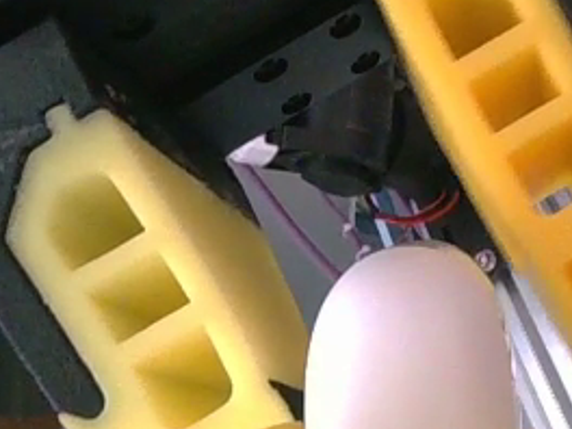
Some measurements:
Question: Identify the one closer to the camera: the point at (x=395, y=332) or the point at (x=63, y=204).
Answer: point at (x=395, y=332)

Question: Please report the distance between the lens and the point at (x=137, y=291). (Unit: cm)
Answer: 11.6

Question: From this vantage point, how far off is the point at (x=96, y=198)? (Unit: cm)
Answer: 11.8

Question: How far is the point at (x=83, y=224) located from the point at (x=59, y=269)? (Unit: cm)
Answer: 0.7

